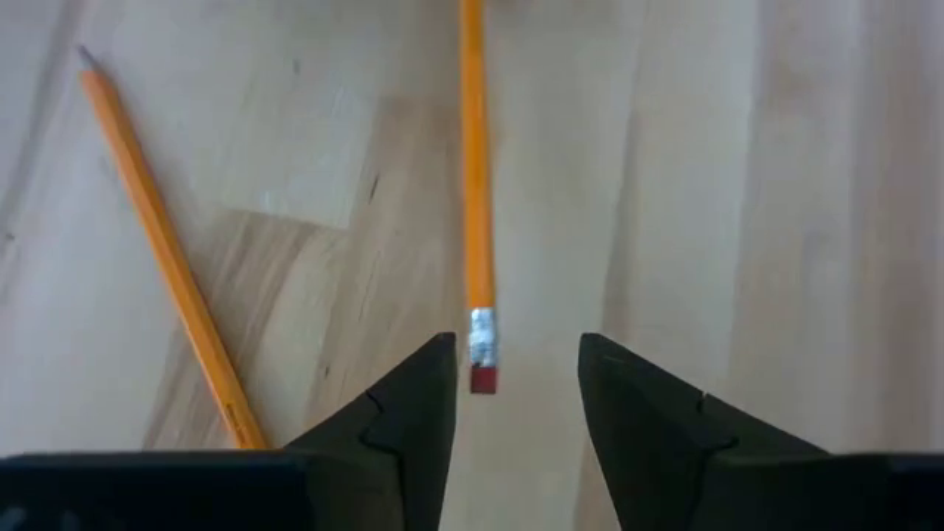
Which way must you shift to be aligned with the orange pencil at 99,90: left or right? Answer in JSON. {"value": "left"}
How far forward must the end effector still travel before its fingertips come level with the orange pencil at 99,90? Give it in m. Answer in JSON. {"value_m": 0.061}
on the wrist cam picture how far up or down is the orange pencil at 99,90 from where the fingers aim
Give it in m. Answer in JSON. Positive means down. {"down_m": -0.058}
